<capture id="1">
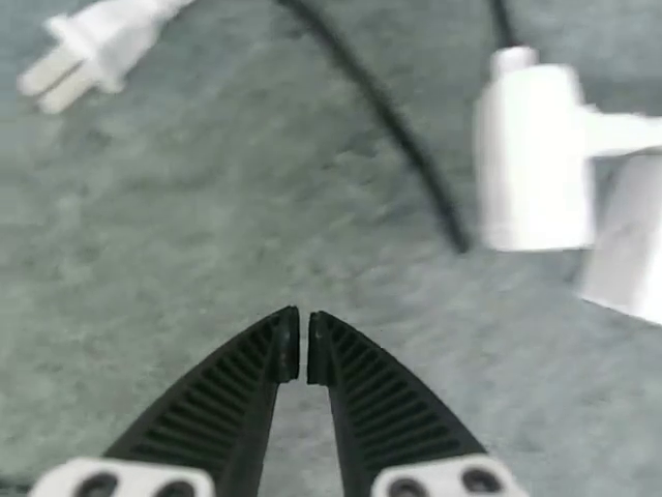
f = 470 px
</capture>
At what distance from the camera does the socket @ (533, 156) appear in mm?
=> About 124 millimetres from the camera.
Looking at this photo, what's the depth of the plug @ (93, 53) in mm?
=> It's roughly 119 millimetres from the lens.
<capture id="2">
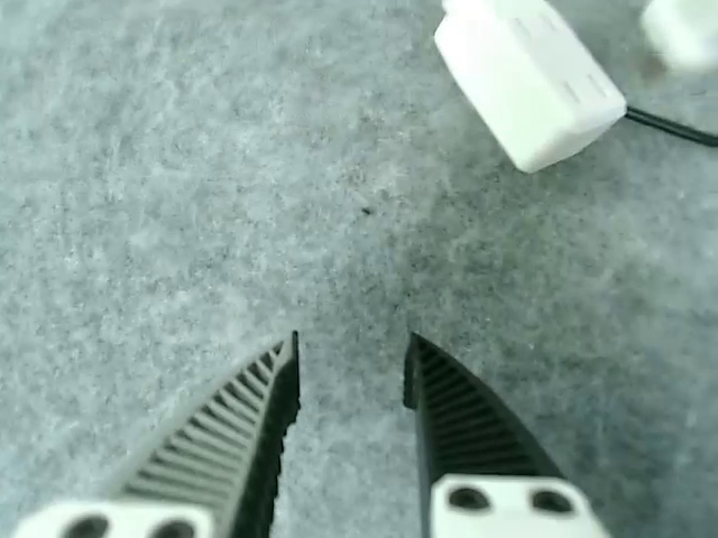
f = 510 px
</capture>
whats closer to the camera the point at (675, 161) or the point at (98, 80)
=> The point at (675, 161), it seems.
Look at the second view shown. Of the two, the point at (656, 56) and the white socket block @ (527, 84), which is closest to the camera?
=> Looks like the white socket block @ (527, 84).
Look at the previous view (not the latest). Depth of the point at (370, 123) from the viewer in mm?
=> Looks like 147 millimetres.
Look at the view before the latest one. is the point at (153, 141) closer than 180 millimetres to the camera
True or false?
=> true
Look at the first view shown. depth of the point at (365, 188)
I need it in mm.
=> 150 millimetres or so.
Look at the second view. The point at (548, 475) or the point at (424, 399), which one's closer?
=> It looks like the point at (548, 475) is nearer.
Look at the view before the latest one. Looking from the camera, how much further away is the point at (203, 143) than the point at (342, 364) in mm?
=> Roughly 33 millimetres farther from the camera.
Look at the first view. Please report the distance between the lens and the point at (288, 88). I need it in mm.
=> Approximately 143 millimetres.
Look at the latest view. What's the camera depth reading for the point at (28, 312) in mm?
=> That's 165 millimetres.
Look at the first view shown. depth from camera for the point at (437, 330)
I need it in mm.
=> Estimated at 159 millimetres.
